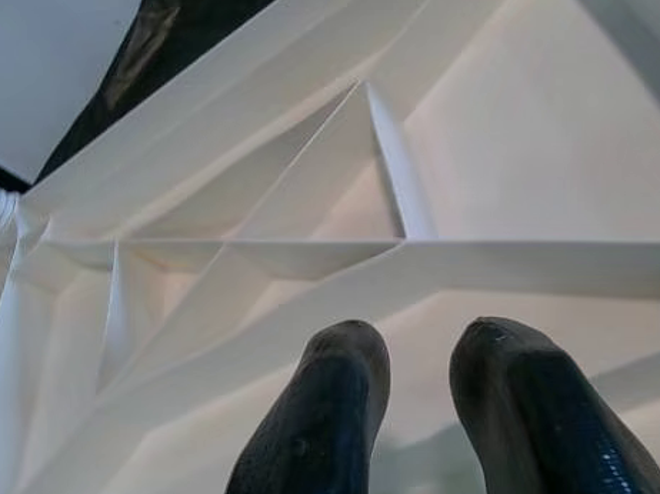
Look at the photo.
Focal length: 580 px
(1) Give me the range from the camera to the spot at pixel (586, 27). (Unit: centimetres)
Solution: 20.5 cm
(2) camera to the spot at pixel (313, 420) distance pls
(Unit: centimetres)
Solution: 6.8 cm
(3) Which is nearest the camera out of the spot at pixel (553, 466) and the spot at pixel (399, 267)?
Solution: the spot at pixel (553, 466)
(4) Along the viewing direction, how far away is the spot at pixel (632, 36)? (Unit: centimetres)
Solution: 18.9 cm
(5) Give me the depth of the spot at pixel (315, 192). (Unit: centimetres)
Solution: 22.4 cm
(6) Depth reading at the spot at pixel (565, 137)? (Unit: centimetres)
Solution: 18.3 cm
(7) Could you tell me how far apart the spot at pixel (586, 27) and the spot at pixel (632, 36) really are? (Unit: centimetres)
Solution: 1.9 cm
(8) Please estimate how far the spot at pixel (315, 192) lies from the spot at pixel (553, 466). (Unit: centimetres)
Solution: 17.3 cm
